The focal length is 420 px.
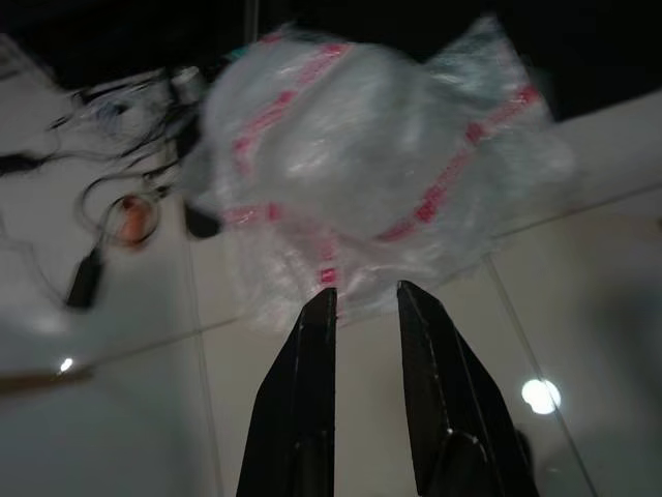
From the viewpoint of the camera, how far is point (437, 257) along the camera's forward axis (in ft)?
2.46

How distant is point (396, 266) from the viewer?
0.75 m

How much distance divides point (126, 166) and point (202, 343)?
480mm

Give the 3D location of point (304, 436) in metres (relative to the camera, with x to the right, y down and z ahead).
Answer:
(-0.004, 0.028, 0.063)

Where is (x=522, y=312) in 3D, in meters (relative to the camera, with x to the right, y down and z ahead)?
(0.345, 0.118, 0.771)

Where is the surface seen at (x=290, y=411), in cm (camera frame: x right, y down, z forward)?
(-0.7, 2.6, 6.7)

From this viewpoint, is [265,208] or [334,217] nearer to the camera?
[334,217]

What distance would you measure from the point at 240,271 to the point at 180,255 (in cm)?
15.4

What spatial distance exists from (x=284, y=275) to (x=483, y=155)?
1.370 feet

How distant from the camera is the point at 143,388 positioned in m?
0.83

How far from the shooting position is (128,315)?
2.896ft

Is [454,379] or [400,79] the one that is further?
[400,79]

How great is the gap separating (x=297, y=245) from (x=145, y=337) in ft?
1.22

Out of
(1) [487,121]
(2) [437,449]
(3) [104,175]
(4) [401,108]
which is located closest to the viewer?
(2) [437,449]

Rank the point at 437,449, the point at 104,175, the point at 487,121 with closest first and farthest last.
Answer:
the point at 437,449 < the point at 487,121 < the point at 104,175

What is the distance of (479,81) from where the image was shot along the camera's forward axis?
2.518 ft

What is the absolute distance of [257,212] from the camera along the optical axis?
0.82 m

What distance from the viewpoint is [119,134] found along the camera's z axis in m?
1.04

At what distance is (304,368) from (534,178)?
839 mm

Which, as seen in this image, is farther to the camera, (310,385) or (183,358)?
(183,358)

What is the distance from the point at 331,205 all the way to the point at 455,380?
55.3cm

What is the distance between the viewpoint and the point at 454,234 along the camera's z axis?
0.74 m

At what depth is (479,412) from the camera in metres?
0.07
